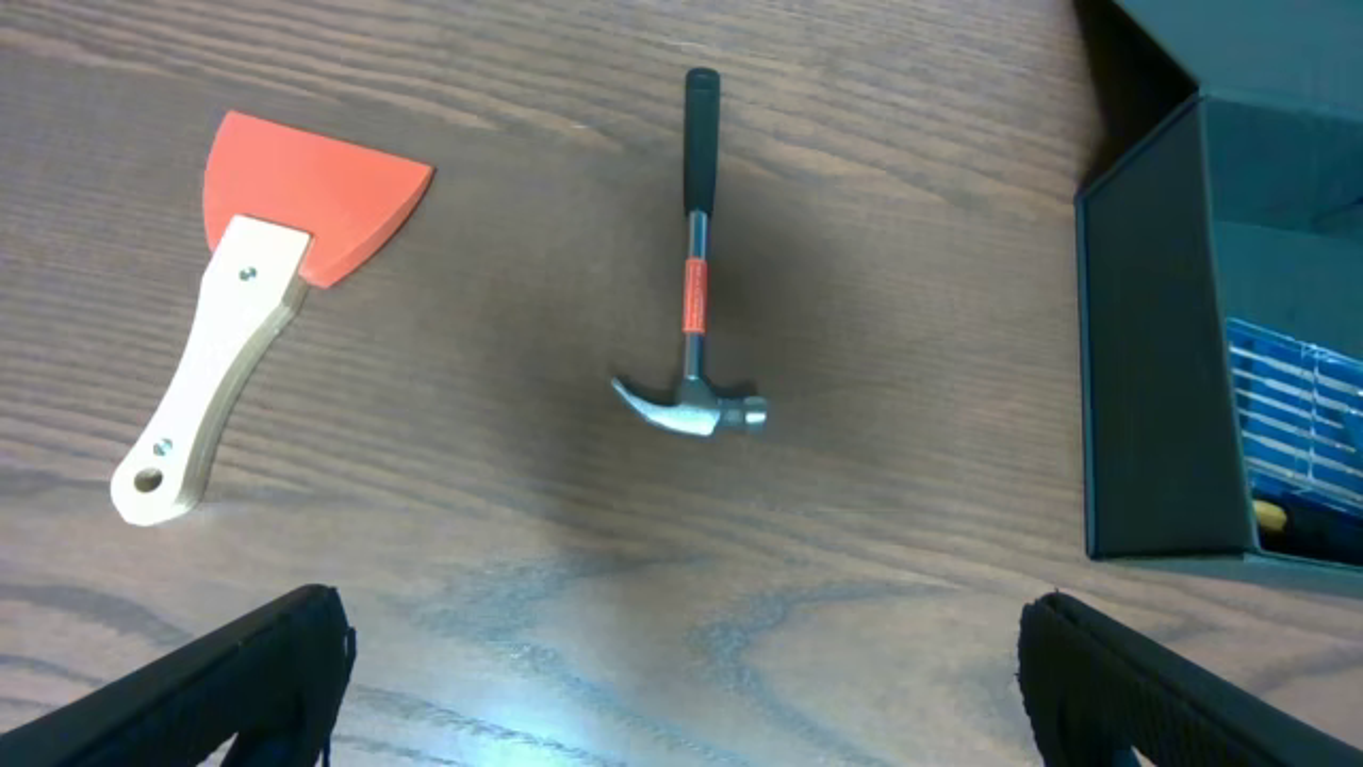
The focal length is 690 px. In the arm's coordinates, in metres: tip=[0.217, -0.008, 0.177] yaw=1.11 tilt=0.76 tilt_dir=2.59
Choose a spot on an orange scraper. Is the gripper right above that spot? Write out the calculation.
Orange scraper: at (309, 199)
Going straight down, the gripper lands at: (641, 609)
Gap right in the image ~ -0.152 m
Gap up in the image ~ 0.170 m
Image right, in the arm's axes = (cos(yaw), sin(yaw)) = (cos(1.11), sin(1.11)) = (0.445, 0.896)
Image up, in the arm's axes = (-sin(yaw), cos(yaw)) = (-0.896, 0.445)
Move = gap right * image right + gap up * image up = -0.152 * (0.445, 0.896) + 0.170 * (-0.896, 0.445) = (-0.220, -0.061) m
Goal = tip + move = (0.217, -0.008) + (-0.220, -0.061) = (-0.003, -0.069) m
Length of the move = sqrt((-0.220)**2 + (-0.061)**2) = 0.228 m
Lined up (within 0.02 m)? 0.228 >= 0.02, so no
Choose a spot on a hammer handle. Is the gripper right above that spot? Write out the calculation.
Hammer handle: at (703, 77)
Going straight down, the gripper lands at: (641, 609)
Gap right in the image ~ 0.022 m
Gap up in the image ~ 0.250 m
Image right, in the arm's axes = (cos(yaw), sin(yaw)) = (cos(1.11), sin(1.11)) = (0.445, 0.896)
Image up, in the arm's axes = (-sin(yaw), cos(yaw)) = (-0.896, 0.445)
Move = gap right * image right + gap up * image up = 0.022 * (0.445, 0.896) + 0.250 * (-0.896, 0.445) = (-0.214, 0.131) m
Goal = tip + move = (0.217, -0.008) + (-0.214, 0.131) = (0.003, 0.123) m
Length of the move = sqrt((-0.214)**2 + 0.131**2) = 0.251 m
Lined up (within 0.02 m)? 0.251 >= 0.02, so no
